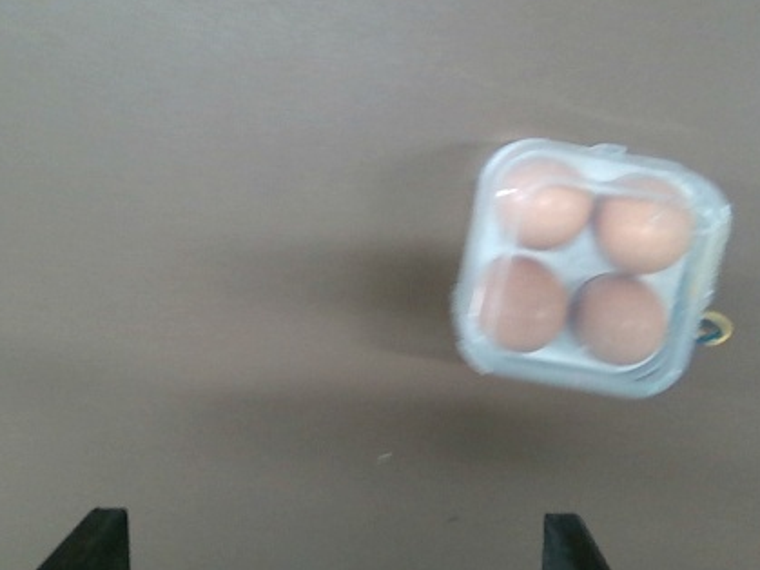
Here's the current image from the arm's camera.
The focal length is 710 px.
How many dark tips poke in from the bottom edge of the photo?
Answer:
There are two dark tips at the bottom edge.
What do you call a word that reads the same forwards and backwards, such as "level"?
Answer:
A word like that is called a palindrome.
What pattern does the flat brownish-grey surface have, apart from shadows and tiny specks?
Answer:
None, it's plain
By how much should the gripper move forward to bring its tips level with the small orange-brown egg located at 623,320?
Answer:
Approx. 142 mm.
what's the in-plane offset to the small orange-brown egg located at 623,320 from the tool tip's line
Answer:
114 mm right, then 24 mm up.
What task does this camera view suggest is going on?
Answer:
It looks like a gripper is being moved to handle a clear case of eggs.
